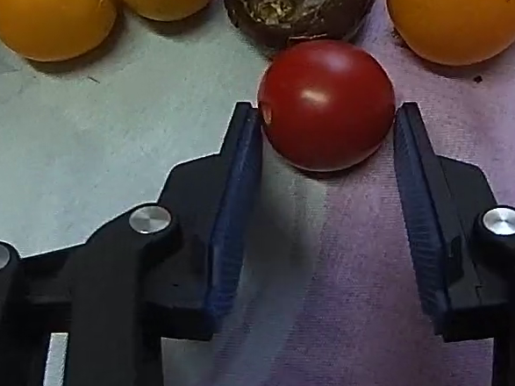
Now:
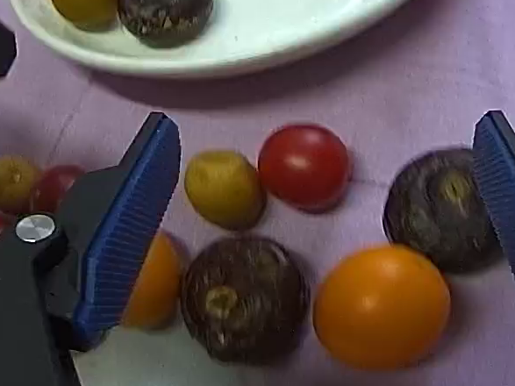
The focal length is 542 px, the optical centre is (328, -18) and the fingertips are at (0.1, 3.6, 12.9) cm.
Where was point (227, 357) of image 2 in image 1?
[280, 36]
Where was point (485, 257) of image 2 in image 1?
out of view
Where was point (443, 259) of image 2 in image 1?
out of view
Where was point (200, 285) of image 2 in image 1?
out of view
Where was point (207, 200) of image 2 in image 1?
out of view
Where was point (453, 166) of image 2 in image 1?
out of view
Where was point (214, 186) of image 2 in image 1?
out of view
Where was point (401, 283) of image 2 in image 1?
out of view
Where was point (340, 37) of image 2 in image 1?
out of view
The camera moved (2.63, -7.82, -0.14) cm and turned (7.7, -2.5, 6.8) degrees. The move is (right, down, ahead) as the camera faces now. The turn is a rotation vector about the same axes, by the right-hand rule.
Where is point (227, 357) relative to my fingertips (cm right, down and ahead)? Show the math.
Match in image 1: (280, 36)
Lens distortion: too large to triangulate
Estimated depth ≈ 12.9 cm
Right of the camera ≈ -2.9 cm
Down from the camera ≈ 11.0 cm
From the fingertips = (right, down, depth) − fingertips = (-2.9, 11.0, 12.9) − (0.1, 3.6, 12.9) = (-3.0, 7.4, 0.0) cm
Would closing now pinch that exact spot? no
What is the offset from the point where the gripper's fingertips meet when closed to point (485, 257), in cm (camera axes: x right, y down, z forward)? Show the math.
Match in image 1: out of view, so can't triangulate
Estimated depth ≈ 14.7 cm
Right of the camera ≈ 4.9 cm
Down from the camera ≈ 8.5 cm
From the fingertips = (right, down, depth) − fingertips = (4.9, 8.5, 14.7) − (0.1, 3.6, 12.9) = (4.8, 4.9, 1.8) cm
Would closing now pinch that exact spot? no
